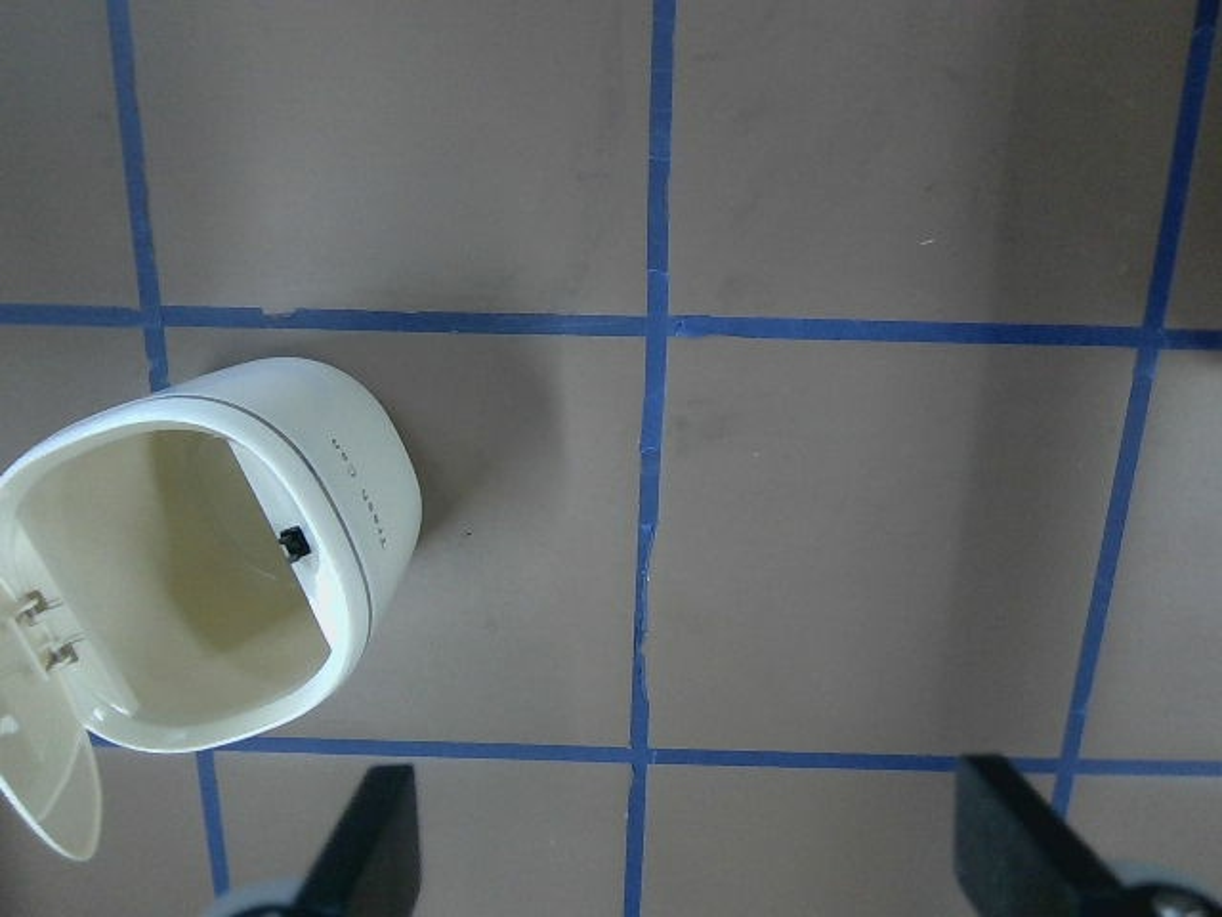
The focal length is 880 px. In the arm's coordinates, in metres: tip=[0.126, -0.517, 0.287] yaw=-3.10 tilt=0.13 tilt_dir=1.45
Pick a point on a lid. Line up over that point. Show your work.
Lid: at (48, 768)
Going straight down, the gripper lands at: (652, 448)
Error right in the image ≈ -0.204 m
Error up in the image ≈ -0.070 m
Image right, in the arm's axes = (cos(yaw), sin(yaw)) = (cos(-3.10), sin(-3.10)) = (-0.999, -0.042)
Image up, in the arm's axes = (-sin(yaw), cos(yaw)) = (0.042, -0.999)
Move = error right · image right + error up · image up = -0.204 · (-0.999, -0.042) + (-0.070) · (0.042, -0.999) = (0.201, 0.078) m
New position = tip + move = (0.126, -0.517) + (0.201, 0.078) = (0.327, -0.439) m
Length of the move = √(0.201² + 0.078²) = 0.216 m
Lined up to begin with (within 0.02 m)? 0.216 ≥ 0.02, so no
